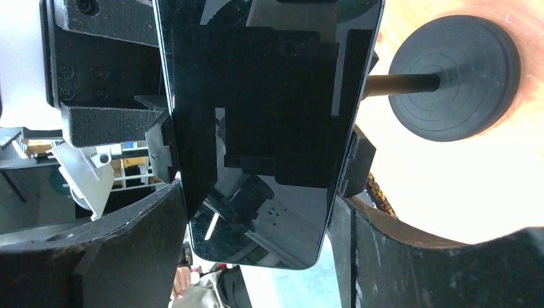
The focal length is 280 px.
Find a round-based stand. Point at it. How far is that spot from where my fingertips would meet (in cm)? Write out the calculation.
Where the fingertips would meet: at (258, 185), depth: about 14.9 cm
Round-based stand: at (456, 65), depth: about 24.1 cm
Ahead = object depth - fingertip depth = 24.1 - 14.9 = 9.2 cm
Right of the fingertips: about 17.1 cm
Down from the fingertips: about -9.4 cm
Total distance = sqrt(ahead^2 + right^2 + down^2) = sqrt(9.2^2 + 17.1^2 + (-9.4)^2) = 21.6 cm
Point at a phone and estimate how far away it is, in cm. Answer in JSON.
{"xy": [267, 58], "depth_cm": 9.3}
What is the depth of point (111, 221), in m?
0.081
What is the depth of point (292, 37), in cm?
8.9
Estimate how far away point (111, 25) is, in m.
0.119
